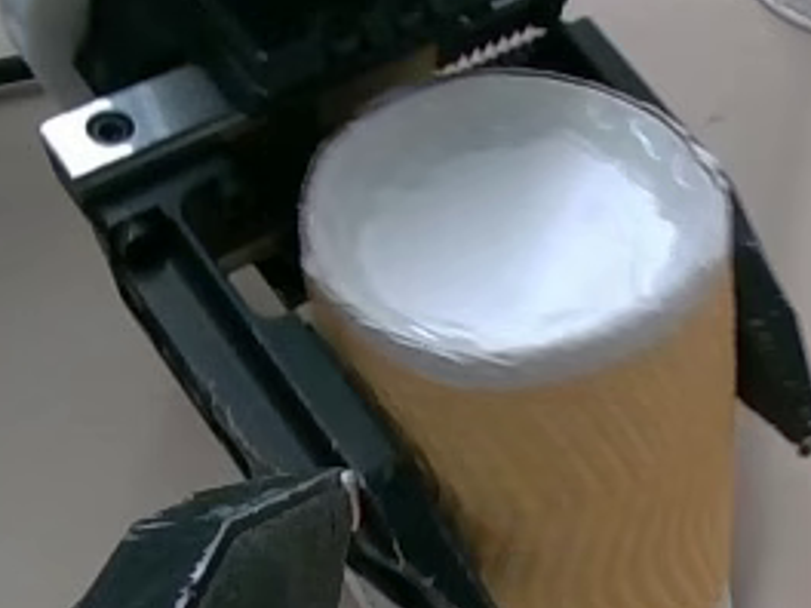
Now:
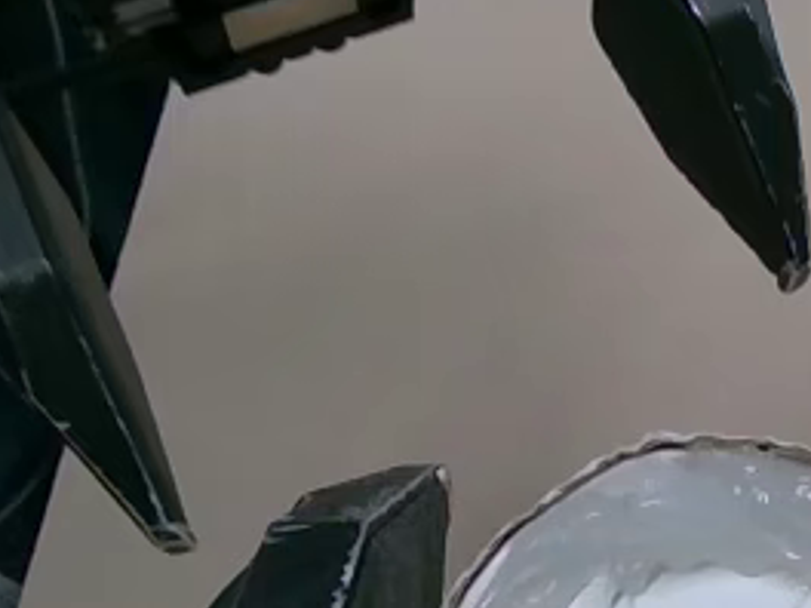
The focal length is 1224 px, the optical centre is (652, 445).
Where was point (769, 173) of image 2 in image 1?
moved
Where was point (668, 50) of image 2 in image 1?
moved
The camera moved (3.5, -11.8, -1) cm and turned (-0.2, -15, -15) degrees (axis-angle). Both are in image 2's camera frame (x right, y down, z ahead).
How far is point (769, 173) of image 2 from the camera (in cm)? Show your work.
Same point in image 1: it moved, so can't triangulate
Estimated depth ≈ 14.0 cm
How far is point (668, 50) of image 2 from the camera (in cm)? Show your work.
Same point in image 1: it moved, so can't triangulate
Estimated depth ≈ 14.5 cm
